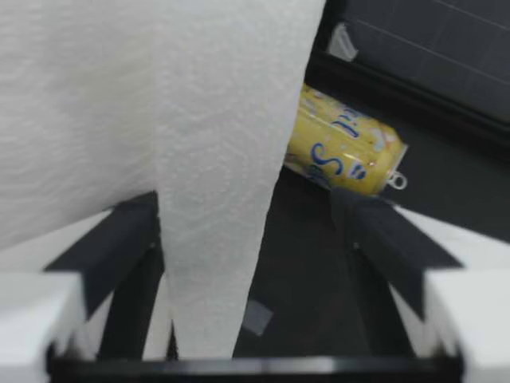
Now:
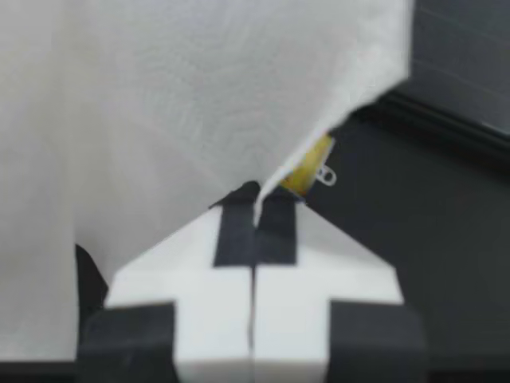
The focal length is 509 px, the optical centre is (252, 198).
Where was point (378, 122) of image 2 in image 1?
[444, 132]
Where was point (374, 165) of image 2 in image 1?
[440, 173]
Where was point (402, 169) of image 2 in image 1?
[467, 178]
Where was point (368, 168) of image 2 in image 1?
[434, 175]
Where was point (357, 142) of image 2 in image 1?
[423, 150]
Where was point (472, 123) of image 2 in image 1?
out of view
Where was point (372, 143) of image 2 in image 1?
[438, 152]
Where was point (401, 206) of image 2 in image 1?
[466, 212]
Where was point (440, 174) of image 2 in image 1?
[505, 184]
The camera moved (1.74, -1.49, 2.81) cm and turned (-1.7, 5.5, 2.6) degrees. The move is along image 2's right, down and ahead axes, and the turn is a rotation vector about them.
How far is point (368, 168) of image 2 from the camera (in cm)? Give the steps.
Same point in image 1: (434, 175)
Lens distortion: small
Corrected for the turn = (434, 175) rotated by (1.7, -5.5, -2.6) degrees = (379, 154)
Disparity in y = 154 − 168 = -14 px
Pixels from centre = 154 − 198 = -44 px
Depth = (focal length × move down − pixels from centre × move ahead) ÷ disparity = (509 × (-1.49) − (-44) × 2.81) ÷ (-14) = (-758.41 − (-123.64)) ÷ (-14) = -634.77 ÷ (-14) = 45.3 cm
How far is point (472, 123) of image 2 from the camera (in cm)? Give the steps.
Same point in image 1: out of view, so can't triangulate
Depth ≈ 54.4 cm
